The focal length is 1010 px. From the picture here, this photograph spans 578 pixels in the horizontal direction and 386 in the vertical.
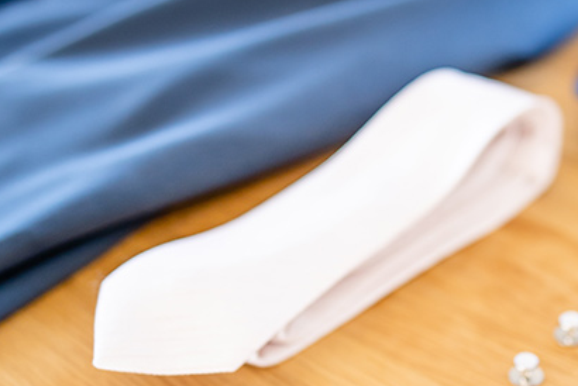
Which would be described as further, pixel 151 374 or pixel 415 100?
pixel 415 100

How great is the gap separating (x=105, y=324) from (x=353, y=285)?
4.4 inches

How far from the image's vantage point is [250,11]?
0.63 m

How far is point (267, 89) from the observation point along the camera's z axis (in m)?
0.55

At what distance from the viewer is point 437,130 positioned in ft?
1.62

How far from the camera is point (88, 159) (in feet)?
1.71

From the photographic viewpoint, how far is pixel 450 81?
0.52 m

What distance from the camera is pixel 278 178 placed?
55 cm

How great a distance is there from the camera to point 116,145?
21.1 inches

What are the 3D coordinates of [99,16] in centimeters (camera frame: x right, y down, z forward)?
(-11, -11, 63)

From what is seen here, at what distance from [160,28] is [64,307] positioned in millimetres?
194

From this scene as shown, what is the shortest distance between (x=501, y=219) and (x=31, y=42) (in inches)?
12.1

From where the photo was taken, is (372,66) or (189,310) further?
(372,66)

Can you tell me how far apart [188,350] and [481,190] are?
174mm

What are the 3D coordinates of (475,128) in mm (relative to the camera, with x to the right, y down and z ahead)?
(89, -31, 479)

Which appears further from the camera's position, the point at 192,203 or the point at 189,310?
the point at 192,203

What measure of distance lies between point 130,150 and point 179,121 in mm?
38

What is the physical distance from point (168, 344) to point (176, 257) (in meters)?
0.05

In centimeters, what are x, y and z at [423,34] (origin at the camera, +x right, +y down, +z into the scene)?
(8, -9, 57)

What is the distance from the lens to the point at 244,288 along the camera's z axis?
16.8 inches

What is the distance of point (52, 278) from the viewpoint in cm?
49
